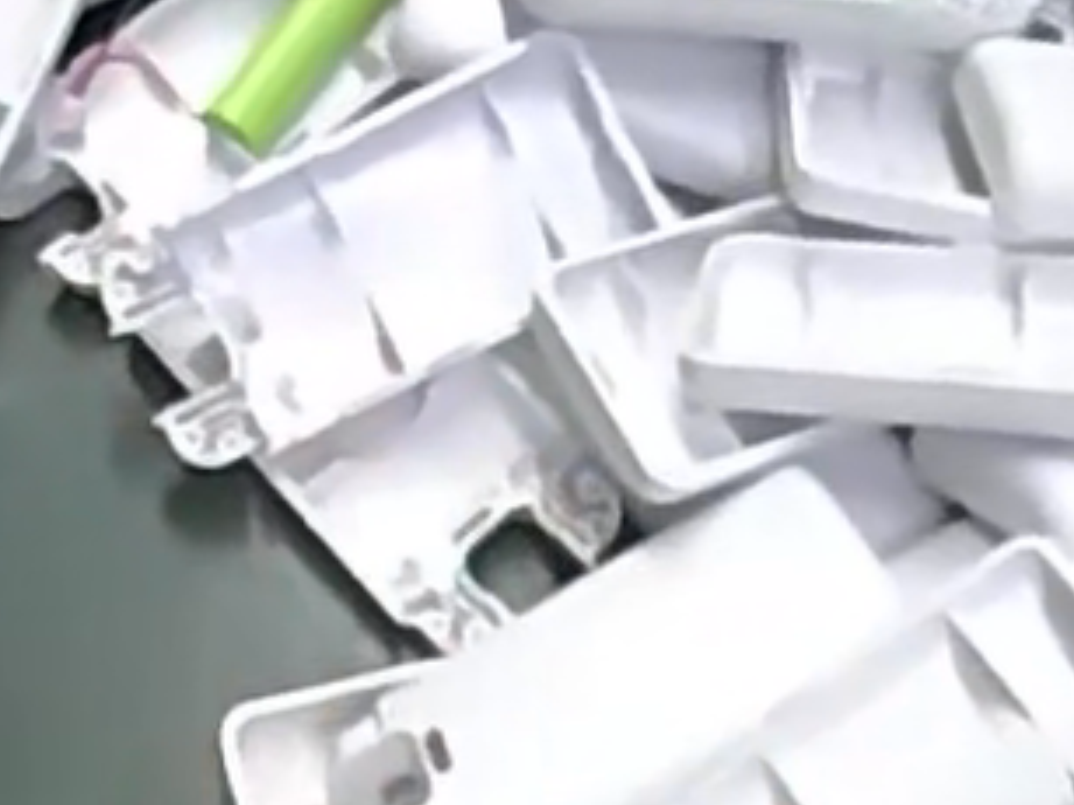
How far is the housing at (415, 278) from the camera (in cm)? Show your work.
Opposite edges: (161, 421), (649, 170)
Actual size ≈ 9.8 cm
Size in pixels = √((649 − 161)² + (421 − 170)²) = 549 px
Focal length ≈ 2360 px
Depth = focal length × actual size / size in pixels = 2360 × 9.8 / 549 = 42.1 cm
